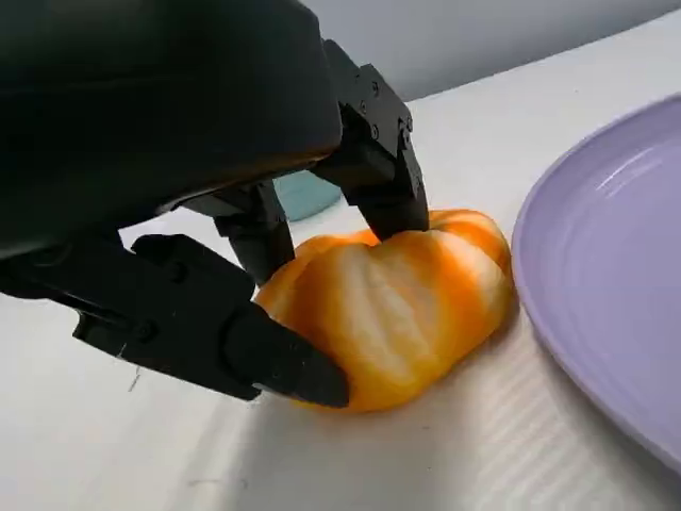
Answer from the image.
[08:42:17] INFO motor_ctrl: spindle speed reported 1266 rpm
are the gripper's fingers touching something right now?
yes, they are

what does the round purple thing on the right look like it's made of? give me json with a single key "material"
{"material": "plastic"}

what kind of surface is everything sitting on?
a plain white surface

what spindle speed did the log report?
1266 rpm

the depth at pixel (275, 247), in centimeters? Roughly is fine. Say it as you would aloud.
Sixteen centimetres

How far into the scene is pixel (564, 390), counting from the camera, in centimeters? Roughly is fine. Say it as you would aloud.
Thirteen centimetres

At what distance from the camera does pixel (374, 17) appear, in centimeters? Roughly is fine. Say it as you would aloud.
Thirty-seven centimetres

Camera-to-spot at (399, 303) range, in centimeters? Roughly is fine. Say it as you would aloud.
Thirteen centimetres

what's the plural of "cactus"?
the plural of "cactus" is "cacti", though "cactuses" is fine too.

